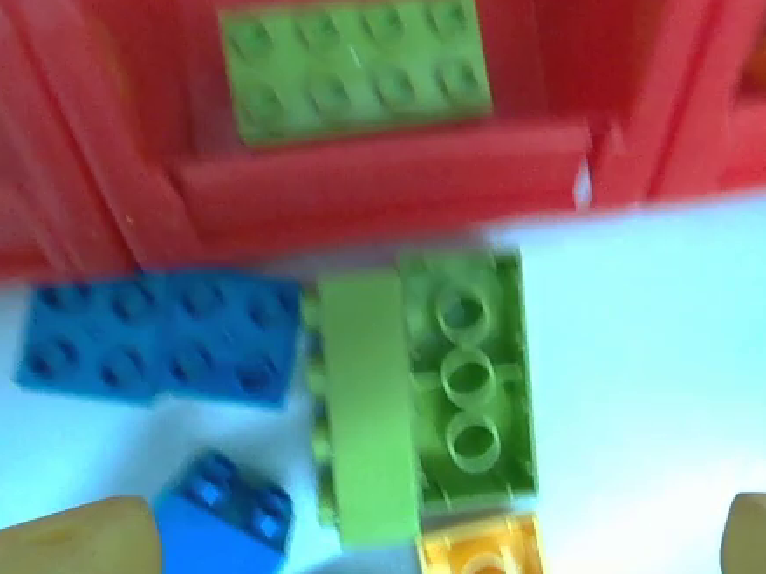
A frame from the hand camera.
Query: Sweeping a ruler's edge top-to-bottom across the picture, which object does it meet first, the lime-green studded plastic brick at [386, 60] or the green lego at [363, 447]?
Result: The lime-green studded plastic brick.
Query: If your eyes travel down the frame, which of the green lego at [363, 447] or the lime-green studded plastic brick at [386, 60] is the final one they meet?
Result: The green lego.
